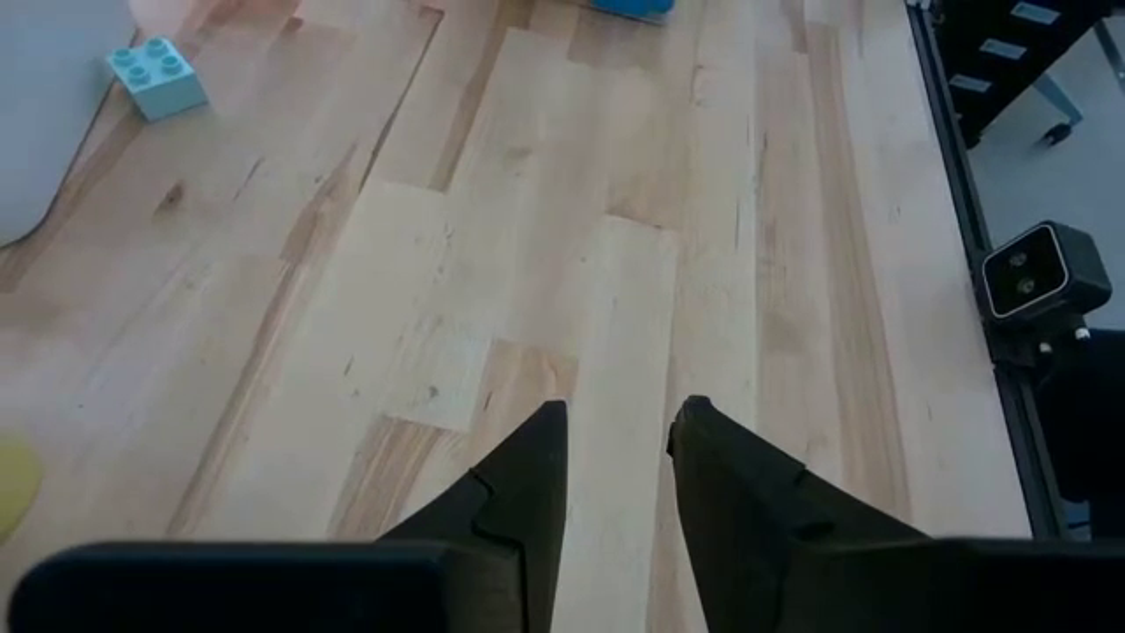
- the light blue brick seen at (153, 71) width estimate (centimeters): 3.2
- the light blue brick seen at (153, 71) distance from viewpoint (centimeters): 29.3
